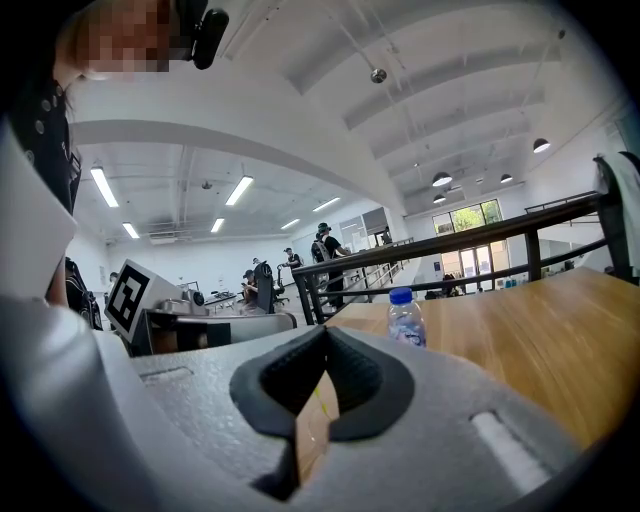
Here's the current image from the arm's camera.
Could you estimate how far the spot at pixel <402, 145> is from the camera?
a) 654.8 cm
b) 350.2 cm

b)

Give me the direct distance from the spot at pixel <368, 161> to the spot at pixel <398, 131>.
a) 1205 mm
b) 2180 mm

a)

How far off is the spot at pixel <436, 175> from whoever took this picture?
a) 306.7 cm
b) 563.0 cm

a)

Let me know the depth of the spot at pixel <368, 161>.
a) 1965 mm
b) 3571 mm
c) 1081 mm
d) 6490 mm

b)

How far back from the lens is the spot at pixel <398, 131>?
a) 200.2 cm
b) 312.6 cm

b)

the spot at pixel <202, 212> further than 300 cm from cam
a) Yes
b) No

a)

